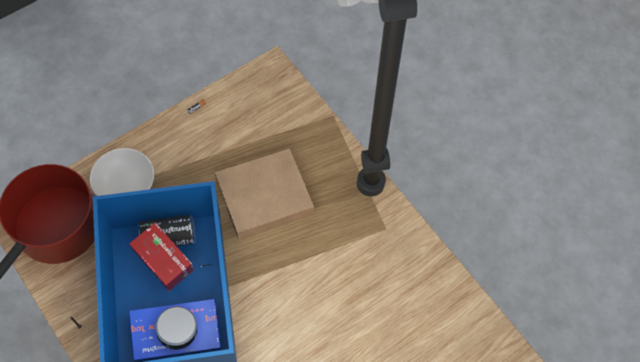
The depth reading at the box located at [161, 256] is 175 cm.
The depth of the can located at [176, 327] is 171 cm.
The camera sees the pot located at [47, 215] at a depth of 193 cm.
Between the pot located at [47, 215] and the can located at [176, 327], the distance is 46 cm.
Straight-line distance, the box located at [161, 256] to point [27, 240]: 37 cm.
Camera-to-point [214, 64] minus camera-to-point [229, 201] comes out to 96 cm.
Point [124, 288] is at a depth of 186 cm.
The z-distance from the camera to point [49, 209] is 194 cm.
